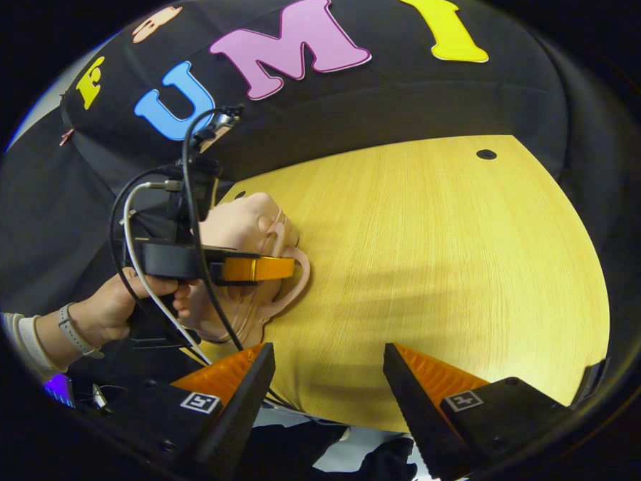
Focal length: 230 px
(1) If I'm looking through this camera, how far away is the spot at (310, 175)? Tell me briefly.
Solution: Somewhere near 68.7 cm.
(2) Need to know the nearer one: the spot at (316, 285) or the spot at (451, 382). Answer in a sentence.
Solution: The closer one is the spot at (451, 382).
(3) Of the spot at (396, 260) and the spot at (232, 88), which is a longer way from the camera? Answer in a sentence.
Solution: It would be the spot at (232, 88).
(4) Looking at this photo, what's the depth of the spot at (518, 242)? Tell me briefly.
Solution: Somewhere near 26.6 cm.
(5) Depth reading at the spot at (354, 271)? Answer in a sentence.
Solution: It's about 38.2 cm away.
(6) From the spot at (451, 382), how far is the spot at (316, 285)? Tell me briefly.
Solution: Roughly 32.1 cm.
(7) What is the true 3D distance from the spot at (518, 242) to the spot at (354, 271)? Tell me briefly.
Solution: About 29.4 cm, straight-line.
